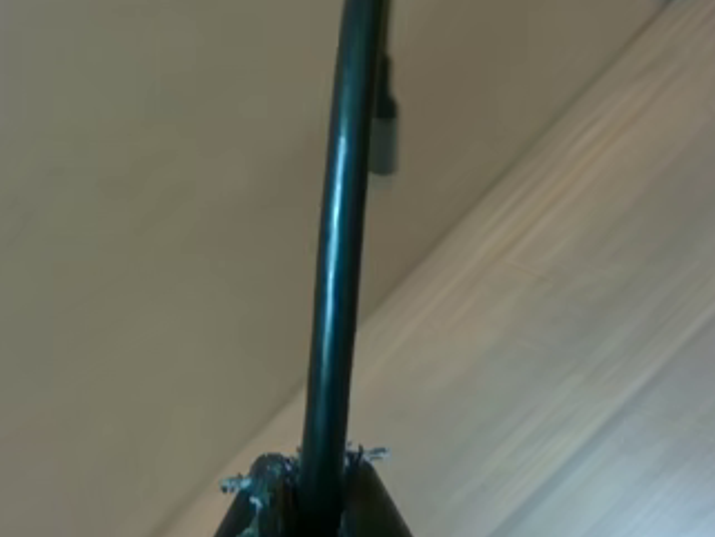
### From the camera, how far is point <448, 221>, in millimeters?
512 millimeters

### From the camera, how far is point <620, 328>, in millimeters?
432 millimeters

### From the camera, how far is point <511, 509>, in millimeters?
423 millimeters

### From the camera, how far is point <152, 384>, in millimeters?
449 millimeters

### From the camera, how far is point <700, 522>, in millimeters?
374 millimeters

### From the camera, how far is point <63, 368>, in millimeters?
404 millimeters

